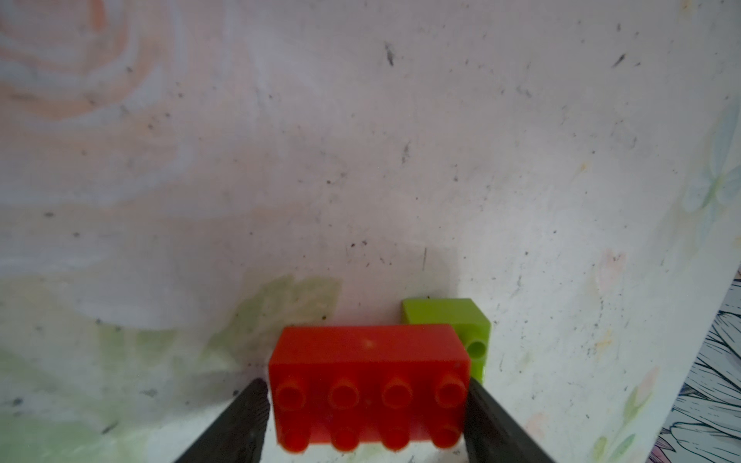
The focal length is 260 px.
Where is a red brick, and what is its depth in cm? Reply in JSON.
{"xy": [369, 356], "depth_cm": 8.4}
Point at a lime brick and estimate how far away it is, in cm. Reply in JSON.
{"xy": [441, 313], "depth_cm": 11.1}
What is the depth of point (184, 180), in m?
0.076
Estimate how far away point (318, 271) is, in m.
0.099
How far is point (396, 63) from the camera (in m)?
0.092
